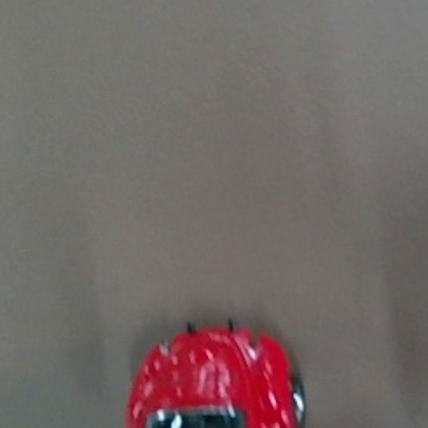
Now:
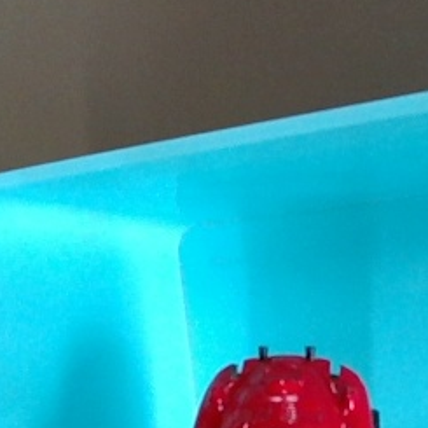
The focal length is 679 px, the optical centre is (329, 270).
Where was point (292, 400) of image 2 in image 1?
moved
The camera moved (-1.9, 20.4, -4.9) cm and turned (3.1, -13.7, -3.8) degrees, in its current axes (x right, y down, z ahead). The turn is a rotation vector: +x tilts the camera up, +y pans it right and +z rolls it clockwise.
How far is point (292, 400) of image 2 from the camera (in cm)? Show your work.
Same point in image 1: it moved, so can't triangulate
Depth by eye: about 15.4 cm
